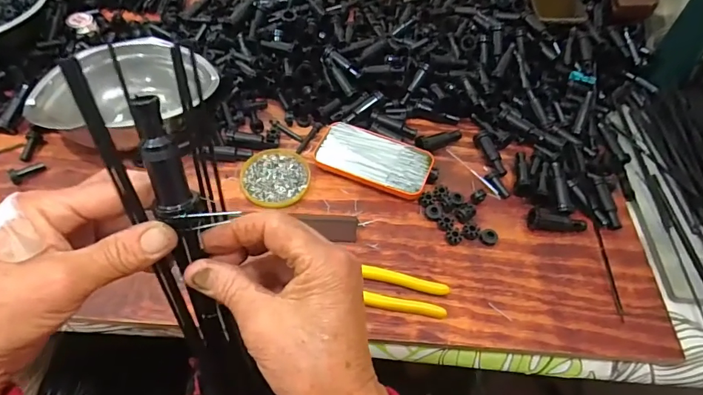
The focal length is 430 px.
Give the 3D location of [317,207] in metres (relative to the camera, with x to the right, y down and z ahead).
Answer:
(-0.041, 0.012, 0.526)

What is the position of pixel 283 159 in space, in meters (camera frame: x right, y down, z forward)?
(-0.087, -0.049, 0.561)

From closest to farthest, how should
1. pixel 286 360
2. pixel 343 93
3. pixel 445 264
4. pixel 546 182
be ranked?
pixel 286 360
pixel 445 264
pixel 546 182
pixel 343 93

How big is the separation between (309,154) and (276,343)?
367mm

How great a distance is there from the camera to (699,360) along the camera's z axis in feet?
1.525

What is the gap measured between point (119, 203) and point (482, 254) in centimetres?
39.0

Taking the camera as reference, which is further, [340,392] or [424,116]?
[424,116]

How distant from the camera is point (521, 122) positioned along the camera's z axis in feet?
1.985

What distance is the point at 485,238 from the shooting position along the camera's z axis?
1.663 ft

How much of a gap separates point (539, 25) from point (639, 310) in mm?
458

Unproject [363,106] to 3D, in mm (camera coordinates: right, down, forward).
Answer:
(16, -126, 603)

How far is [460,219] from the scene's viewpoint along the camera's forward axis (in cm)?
51.6

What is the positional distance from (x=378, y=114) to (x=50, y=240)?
43.9 centimetres

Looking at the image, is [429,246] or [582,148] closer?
[429,246]

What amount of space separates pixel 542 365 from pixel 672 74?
20.05 inches

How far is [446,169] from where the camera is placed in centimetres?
57.1

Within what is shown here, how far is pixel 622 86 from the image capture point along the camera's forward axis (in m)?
0.670

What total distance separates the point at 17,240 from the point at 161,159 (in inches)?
3.05

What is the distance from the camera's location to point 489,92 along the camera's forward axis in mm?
632

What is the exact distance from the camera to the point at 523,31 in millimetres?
694

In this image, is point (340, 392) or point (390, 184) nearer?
point (340, 392)

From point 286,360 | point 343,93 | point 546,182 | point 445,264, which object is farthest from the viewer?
point 343,93

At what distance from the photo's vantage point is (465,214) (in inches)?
20.17
